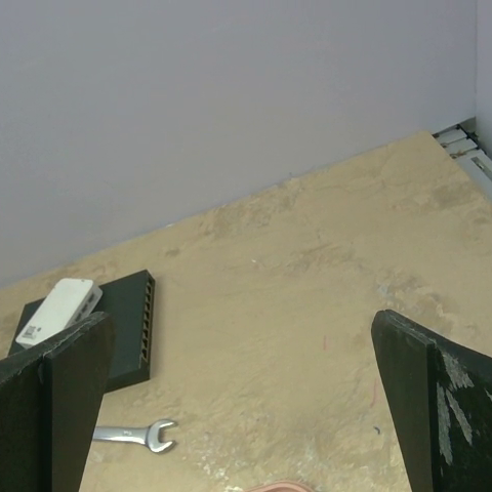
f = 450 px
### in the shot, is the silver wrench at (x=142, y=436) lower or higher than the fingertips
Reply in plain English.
The silver wrench at (x=142, y=436) is lower in the shot.

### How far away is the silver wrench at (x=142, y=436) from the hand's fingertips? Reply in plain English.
Close to 14.0 in.

